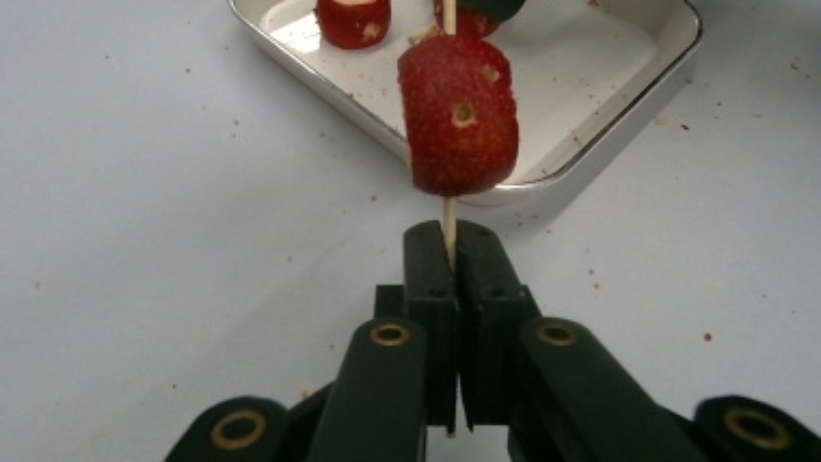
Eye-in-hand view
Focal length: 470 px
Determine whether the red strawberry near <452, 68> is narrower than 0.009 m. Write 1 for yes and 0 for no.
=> 0
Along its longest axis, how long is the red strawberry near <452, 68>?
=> about 0.027 m
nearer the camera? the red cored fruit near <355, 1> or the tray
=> the red cored fruit
